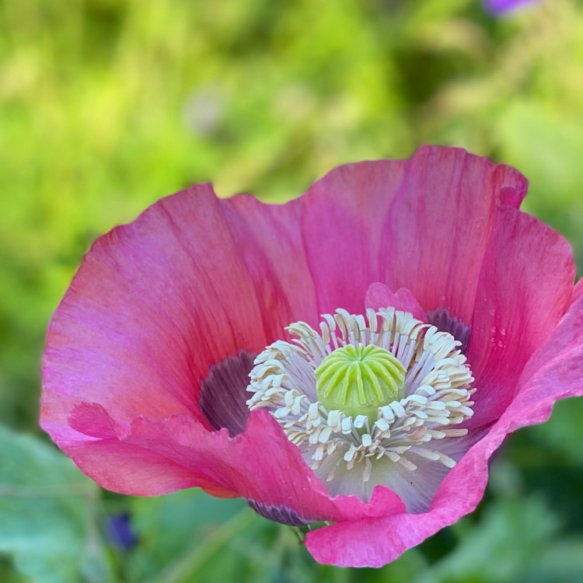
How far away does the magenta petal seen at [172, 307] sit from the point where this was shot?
24.6 cm
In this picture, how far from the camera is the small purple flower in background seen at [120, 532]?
30.4 cm
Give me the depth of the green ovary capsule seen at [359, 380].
24.7 cm
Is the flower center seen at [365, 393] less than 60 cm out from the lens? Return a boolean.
true
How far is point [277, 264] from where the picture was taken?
26.5 cm
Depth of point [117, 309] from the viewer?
24.1 cm
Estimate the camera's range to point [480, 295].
24.5 cm
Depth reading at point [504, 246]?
23.4 cm
